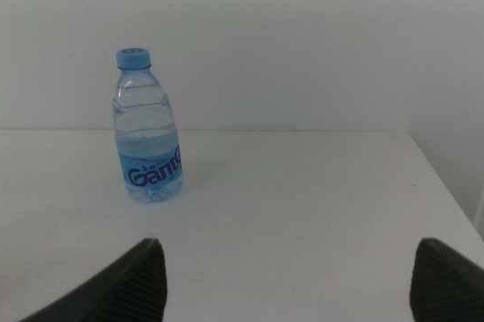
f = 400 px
Camera distance of the bottle?
(A) 66.2 centimeters (B) 103.8 centimeters (C) 42.2 centimeters (D) 162.8 centimeters
C
Could you tell me how far to the left or right the bottle is from the fingers?
(A) left: 13.4 centimeters (B) right: 13.4 centimeters
A
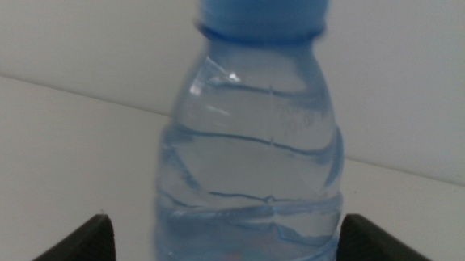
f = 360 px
Camera distance of the bottle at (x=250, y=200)?
(A) 237.9 centimeters (B) 25.8 centimeters (C) 54.1 centimeters (D) 113.4 centimeters
B
Could you tell me how far to the left or right the bottle is from the fingers?
(A) right: 2.5 centimeters (B) left: 2.5 centimeters
A
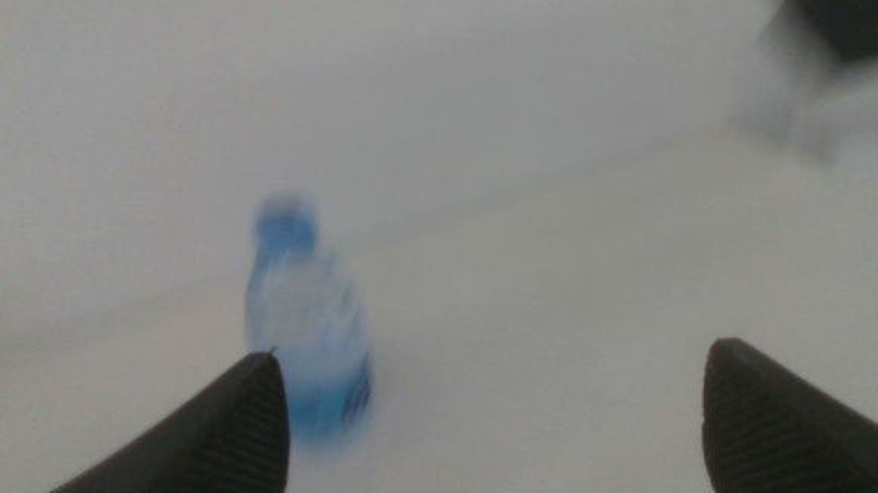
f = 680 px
Camera distance of the bottle?
(A) 23.2 centimeters (B) 14.8 centimeters (C) 36.4 centimeters
C
Could you tell me how far to the left or right the bottle is from the fingers?
(A) left: 9.2 centimeters (B) right: 9.2 centimeters
A
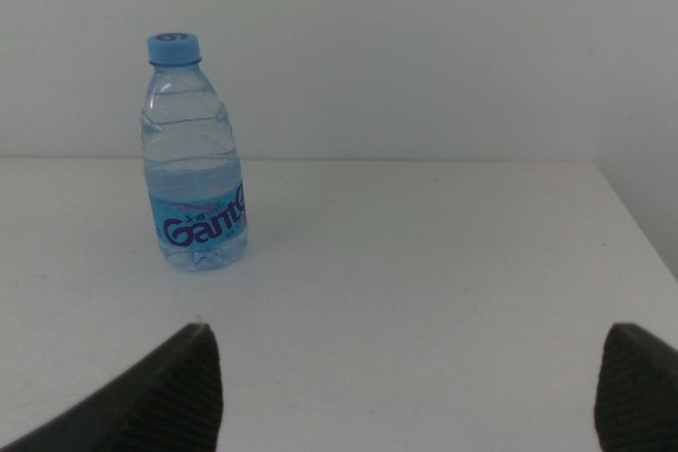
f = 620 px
Camera distance of the bottle?
(A) 158.5 centimeters (B) 81.5 centimeters (C) 41.9 centimeters
C
Could you tell me how far to the left or right the bottle is from the fingers?
(A) right: 13.3 centimeters (B) left: 13.3 centimeters
B
